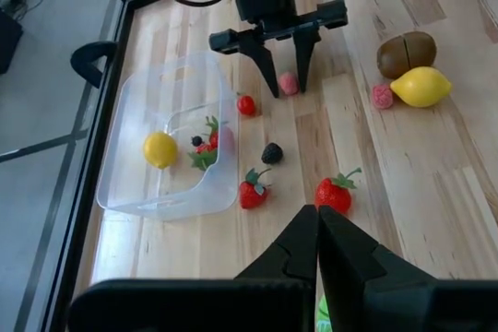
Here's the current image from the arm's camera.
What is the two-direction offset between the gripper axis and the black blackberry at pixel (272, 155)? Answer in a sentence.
Aligning the claw with the black blackberry at pixel (272, 155) in the gripper's frame takes 3.7 centimeters to the left and 4.9 centimeters down.
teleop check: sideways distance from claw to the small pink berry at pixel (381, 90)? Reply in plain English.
Roughly 8.8 centimeters to the right for the small pink berry at pixel (381, 90).
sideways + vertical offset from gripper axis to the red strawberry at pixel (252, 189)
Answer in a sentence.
In the tool frame, pointing the fingers straight at the red strawberry at pixel (252, 189) calls for a shift of 5.9 centimeters to the left and 8.1 centimeters down.
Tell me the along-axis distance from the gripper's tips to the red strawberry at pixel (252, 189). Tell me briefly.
21.1 centimeters or so.
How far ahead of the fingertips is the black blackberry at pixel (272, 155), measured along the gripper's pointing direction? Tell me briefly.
The black blackberry at pixel (272, 155): 23.8 centimeters.
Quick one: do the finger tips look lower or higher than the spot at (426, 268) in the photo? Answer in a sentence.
The finger tips are higher in the photo.
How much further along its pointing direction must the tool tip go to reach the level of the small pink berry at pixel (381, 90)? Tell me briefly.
About 25.5 centimeters, forward only.
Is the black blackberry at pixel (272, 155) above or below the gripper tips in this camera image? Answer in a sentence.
The black blackberry at pixel (272, 155) appears above the gripper tips in the camera image.
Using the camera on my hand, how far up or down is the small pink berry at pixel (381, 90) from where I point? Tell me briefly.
2.3 centimeters up in the tool frame.
